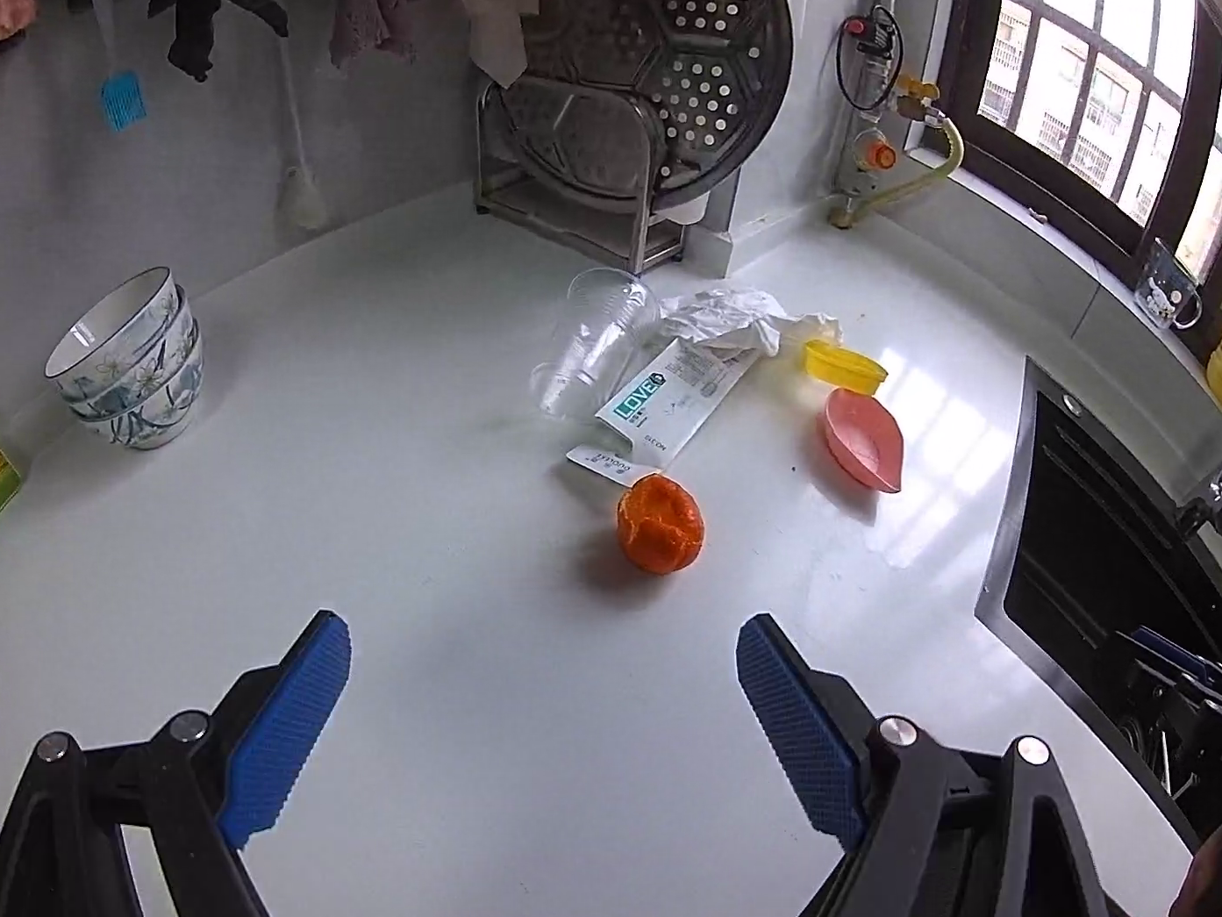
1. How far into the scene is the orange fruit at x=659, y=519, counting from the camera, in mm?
about 256 millimeters
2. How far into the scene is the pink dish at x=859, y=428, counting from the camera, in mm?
about 338 millimeters
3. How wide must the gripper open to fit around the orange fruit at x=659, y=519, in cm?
about 4 centimeters
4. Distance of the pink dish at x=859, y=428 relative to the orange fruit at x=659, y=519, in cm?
about 20 centimeters
